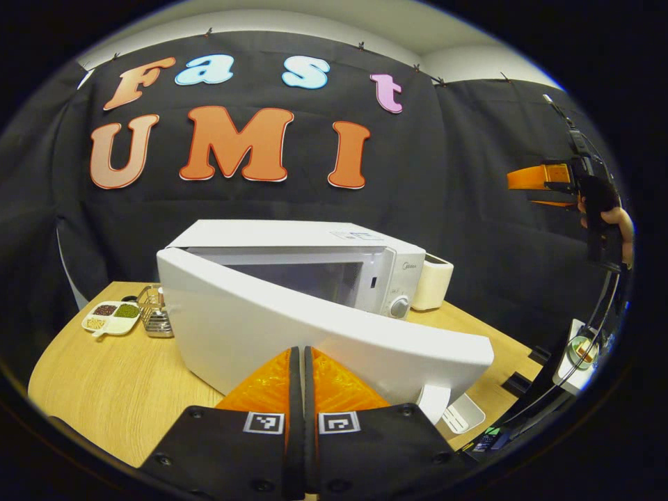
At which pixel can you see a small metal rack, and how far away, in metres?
[155,320], 0.344 metres

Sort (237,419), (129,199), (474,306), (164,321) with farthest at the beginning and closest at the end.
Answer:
1. (474,306)
2. (129,199)
3. (164,321)
4. (237,419)

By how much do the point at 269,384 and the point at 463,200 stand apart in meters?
1.214

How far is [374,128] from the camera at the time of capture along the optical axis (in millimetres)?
815

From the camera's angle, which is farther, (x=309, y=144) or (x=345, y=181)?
(x=345, y=181)

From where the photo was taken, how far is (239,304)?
16.2cm

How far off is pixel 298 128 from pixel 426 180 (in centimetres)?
65.3

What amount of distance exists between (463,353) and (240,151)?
78.5 centimetres

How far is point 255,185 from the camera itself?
0.687m

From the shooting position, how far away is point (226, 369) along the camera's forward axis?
20.6 cm

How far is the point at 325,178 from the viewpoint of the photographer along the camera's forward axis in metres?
0.786

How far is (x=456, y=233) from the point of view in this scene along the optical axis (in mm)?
1048

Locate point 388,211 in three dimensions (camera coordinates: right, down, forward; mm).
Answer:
(244, -194, 947)

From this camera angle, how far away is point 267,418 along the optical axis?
0.062 meters

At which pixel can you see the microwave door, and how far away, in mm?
[332, 344], 136 mm

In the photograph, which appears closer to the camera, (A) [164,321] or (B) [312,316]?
(B) [312,316]

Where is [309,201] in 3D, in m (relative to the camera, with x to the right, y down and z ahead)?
(-0.086, -0.202, 0.784)

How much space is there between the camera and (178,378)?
0.255 metres

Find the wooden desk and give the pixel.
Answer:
(131, 396)

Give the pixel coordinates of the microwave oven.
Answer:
(298, 261)

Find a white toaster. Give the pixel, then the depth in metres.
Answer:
[433, 282], 0.599 metres

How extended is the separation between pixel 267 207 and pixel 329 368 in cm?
69.9
